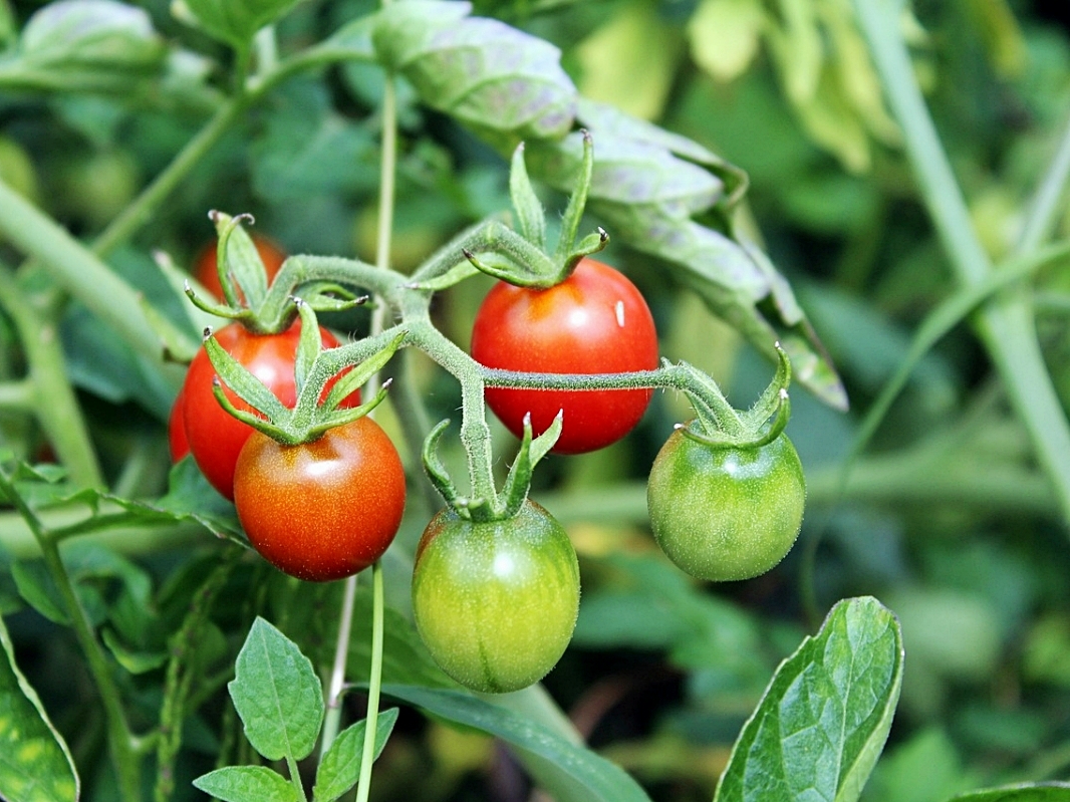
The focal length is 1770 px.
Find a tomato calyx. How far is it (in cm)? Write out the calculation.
Pixel: (307, 383)
Edge pixels: (219, 403), (404, 339)
Apparent span = sqrt((404 - 219)^2 + (403 - 339)^2) = 196 px
Real span ≈ 2.7 cm
Distance from the camera = focal length * real span / apparent span = 1770 * 2.7 / 196 = 24.4 cm
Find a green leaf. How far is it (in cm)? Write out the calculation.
Pixel: (690, 248)
Edge pixels: (576, 115), (846, 395)
Apparent span = sqrt((846 - 576)^2 + (395 - 115)^2) = 389 px
Real span ≈ 6.7 cm
Distance from the camera = focal length * real span / apparent span = 1770 * 6.7 / 389 = 30.5 cm
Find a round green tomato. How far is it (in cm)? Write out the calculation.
Pixel: (496, 596)
Edge pixels: (493, 690), (498, 521)
Apparent span = sqrt((498 - 493)^2 + (690 - 521)^2) = 169 px
Real span ≈ 2.3 cm
Distance from the camera = focal length * real span / apparent span = 1770 * 2.3 / 169 = 24.1 cm
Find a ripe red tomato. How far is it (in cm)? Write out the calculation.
Pixel: (568, 345)
Edge pixels: (493, 288), (642, 413)
Apparent span = sqrt((642 - 493)^2 + (413 - 288)^2) = 194 px
Real span ≈ 2.9 cm
Distance from the camera = focal length * real span / apparent span = 1770 * 2.9 / 194 = 26.5 cm
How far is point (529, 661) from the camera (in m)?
0.243
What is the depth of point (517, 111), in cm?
30.3
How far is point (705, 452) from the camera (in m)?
0.246
